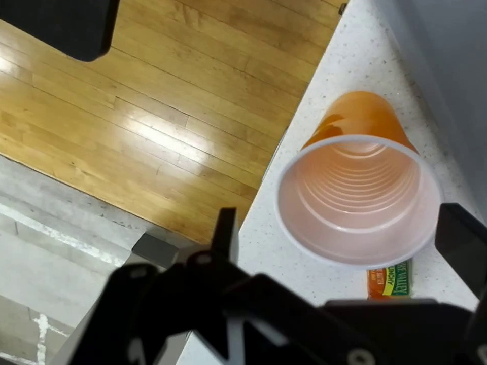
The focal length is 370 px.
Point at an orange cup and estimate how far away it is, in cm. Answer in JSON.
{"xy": [360, 196], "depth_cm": 26.8}
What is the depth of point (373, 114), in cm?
23.5
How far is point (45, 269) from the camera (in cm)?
200.4
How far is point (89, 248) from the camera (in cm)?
183.5
